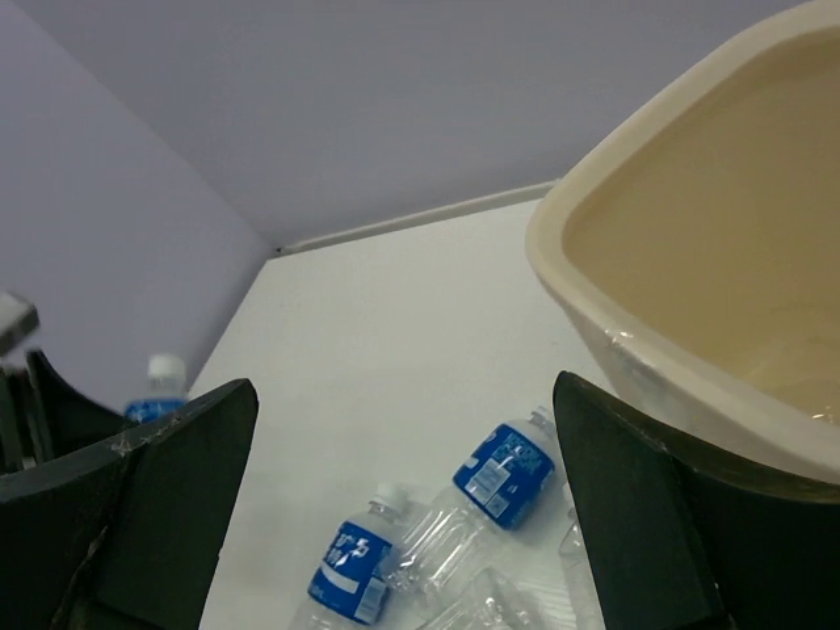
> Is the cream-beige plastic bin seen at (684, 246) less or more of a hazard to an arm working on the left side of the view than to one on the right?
Less.
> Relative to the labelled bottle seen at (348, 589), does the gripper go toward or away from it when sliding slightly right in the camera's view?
Away from.
